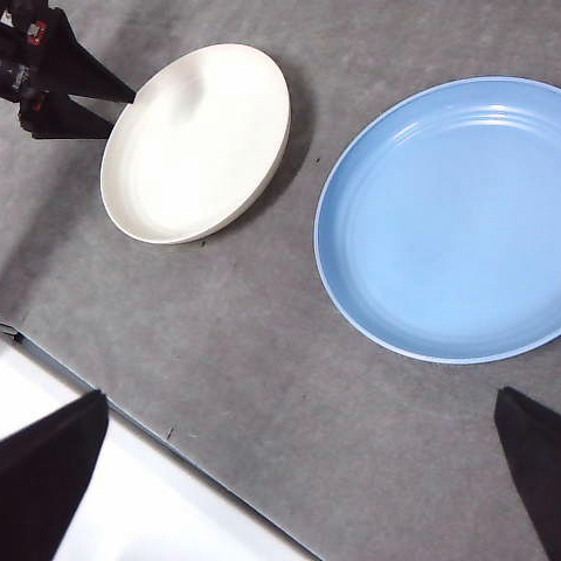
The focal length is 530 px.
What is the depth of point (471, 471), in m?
0.309
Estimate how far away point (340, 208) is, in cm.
38.8
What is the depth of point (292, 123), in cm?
45.9
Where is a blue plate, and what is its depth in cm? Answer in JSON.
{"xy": [477, 215], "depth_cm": 35.3}
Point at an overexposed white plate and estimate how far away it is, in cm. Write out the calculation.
Location: (194, 151)
Opposite edges: (116, 225), (276, 66)
Apparent size = √((276 − 116)² + (225 − 66)²) = 226 px
True size ≈ 19.8 cm
Distance from the camera = focal length × true size ÷ apparent size = 530 × 19.8 ÷ 226 = 46.4 cm
